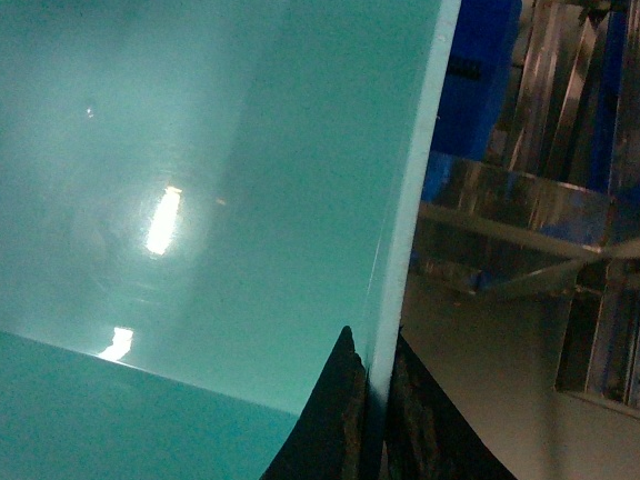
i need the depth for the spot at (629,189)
27.7 cm.
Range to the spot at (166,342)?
18.7 cm.
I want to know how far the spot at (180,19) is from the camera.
20.7 cm.
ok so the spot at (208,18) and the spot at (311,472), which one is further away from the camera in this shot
The spot at (208,18).
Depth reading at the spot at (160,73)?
20.1 cm.
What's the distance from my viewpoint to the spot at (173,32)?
20.5 cm.
